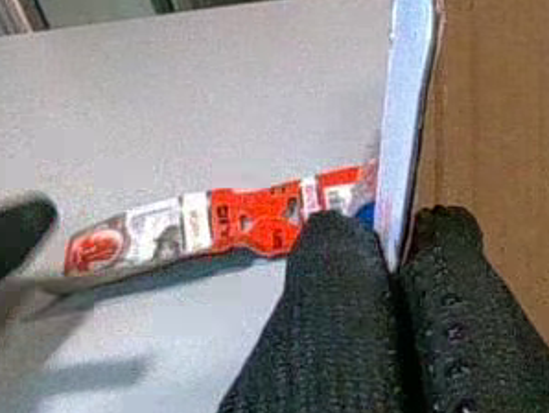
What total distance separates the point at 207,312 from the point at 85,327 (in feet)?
0.173

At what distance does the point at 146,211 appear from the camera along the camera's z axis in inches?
14.10

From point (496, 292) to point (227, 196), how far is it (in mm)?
278

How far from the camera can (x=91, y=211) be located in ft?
1.293

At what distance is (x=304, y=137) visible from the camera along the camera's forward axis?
1.308ft

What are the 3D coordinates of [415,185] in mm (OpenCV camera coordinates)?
(18, -3, 92)

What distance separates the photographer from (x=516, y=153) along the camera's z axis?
0.130m

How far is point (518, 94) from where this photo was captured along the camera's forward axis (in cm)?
12.4

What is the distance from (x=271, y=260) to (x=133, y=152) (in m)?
0.173

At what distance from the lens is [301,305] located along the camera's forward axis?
0.241 feet

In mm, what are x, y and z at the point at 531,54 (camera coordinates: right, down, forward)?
(44, -26, 123)

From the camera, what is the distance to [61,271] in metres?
0.350

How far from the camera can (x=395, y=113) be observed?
9.3cm

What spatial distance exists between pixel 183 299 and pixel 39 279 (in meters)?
0.082

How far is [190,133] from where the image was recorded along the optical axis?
45.3 cm

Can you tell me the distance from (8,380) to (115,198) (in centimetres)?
12.6

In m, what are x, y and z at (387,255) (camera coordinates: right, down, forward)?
(0.014, 0.006, 0.089)
